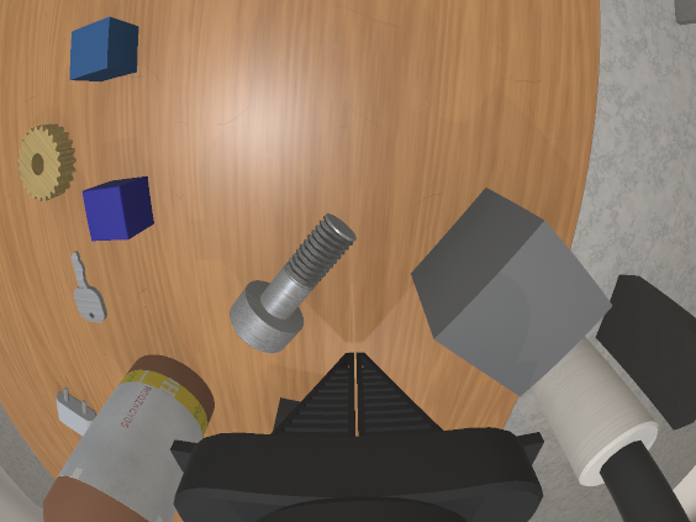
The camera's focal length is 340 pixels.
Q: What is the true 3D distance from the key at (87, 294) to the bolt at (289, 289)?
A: ~5.2 in
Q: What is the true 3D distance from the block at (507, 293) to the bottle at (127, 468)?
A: ~6.6 in
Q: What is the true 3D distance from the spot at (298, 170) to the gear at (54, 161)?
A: ~5.0 in
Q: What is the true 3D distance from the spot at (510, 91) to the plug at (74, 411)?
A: ~13.7 in
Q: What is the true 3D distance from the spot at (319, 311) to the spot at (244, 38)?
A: ~5.0 in
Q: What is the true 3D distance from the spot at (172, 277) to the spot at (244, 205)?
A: ~2.2 in
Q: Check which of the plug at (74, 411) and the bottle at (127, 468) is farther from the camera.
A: The plug
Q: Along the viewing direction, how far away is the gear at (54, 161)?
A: ~4.8 in
